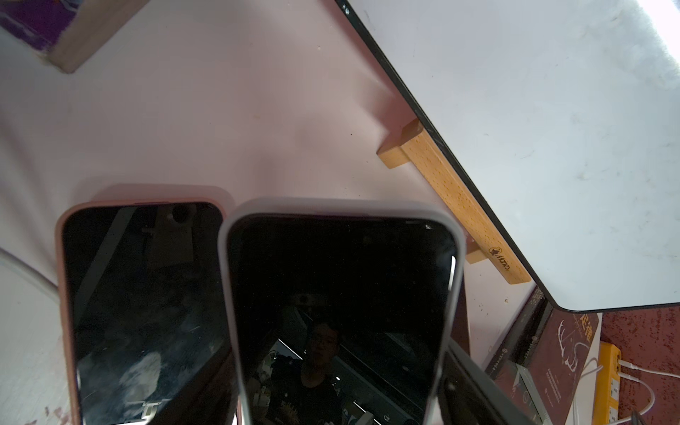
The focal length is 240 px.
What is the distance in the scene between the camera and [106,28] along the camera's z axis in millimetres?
128

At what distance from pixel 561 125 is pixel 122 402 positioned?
0.302 m

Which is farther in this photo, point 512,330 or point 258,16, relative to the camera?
point 512,330

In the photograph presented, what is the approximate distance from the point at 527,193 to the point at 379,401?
0.196 meters

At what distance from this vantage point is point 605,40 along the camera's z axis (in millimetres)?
127

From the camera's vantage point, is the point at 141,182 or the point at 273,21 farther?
the point at 273,21

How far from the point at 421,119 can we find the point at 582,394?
0.620 m

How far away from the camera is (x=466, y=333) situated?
10.53 inches

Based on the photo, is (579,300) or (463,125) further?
(579,300)

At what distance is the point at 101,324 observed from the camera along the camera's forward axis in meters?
0.120

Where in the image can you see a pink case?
[144,312]

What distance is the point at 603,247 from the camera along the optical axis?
0.703ft

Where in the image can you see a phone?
(342,294)

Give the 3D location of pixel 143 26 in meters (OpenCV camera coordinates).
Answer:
(-0.115, -0.103, 0.141)

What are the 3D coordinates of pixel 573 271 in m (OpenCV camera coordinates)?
(0.242, 0.058, 0.243)

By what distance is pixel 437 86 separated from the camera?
0.533 feet

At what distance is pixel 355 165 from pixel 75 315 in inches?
7.58

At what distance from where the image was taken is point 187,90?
0.151 meters

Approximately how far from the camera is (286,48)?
0.183 metres
